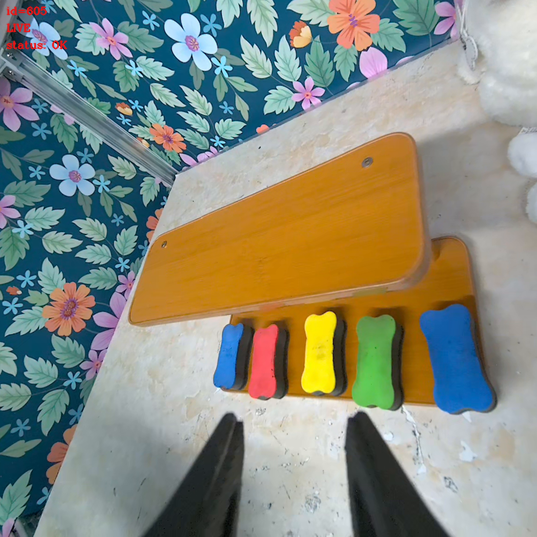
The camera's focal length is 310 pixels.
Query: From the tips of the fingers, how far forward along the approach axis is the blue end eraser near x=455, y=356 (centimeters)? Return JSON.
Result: {"answer_cm": 11.1}
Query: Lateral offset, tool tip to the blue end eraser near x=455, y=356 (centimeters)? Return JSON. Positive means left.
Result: {"left_cm": -12.4}
